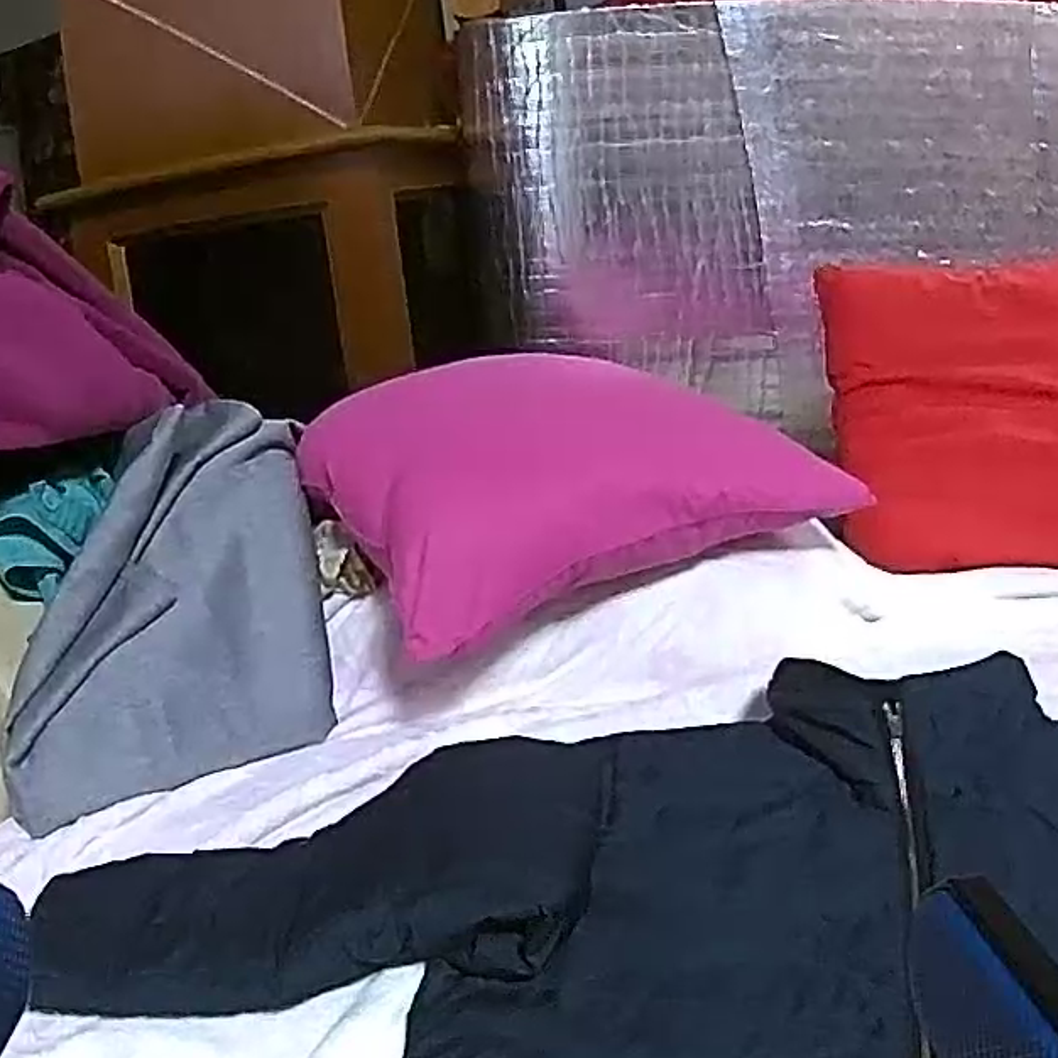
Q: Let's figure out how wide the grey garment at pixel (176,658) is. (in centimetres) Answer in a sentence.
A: The width across the grey garment at pixel (176,658) works out to 23.3 cm.
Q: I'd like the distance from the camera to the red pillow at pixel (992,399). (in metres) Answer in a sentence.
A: The camera is separated from the red pillow at pixel (992,399) by 0.982 m.
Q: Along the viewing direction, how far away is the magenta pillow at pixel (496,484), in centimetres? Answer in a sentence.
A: From where the picture was taken, the magenta pillow at pixel (496,484) is about 76.0 cm away.
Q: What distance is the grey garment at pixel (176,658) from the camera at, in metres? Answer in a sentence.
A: Measured from the camera, the grey garment at pixel (176,658) is 0.783 m away.
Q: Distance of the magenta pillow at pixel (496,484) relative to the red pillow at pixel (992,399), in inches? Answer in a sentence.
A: The straight-line distance between the red pillow at pixel (992,399) and the magenta pillow at pixel (496,484) is 23.3 in.
